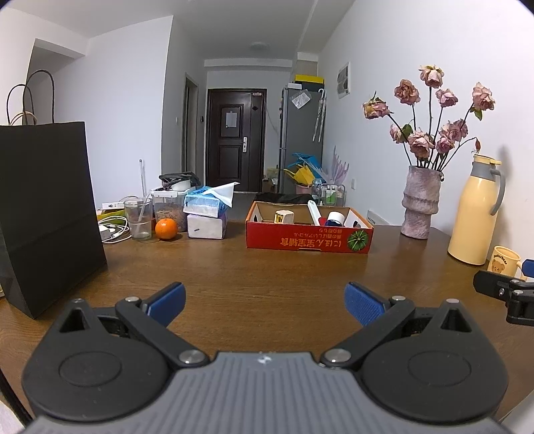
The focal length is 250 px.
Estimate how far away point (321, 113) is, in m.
3.024
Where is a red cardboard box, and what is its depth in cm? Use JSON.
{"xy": [264, 234], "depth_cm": 62.0}
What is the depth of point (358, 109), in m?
1.903
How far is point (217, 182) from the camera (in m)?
4.976
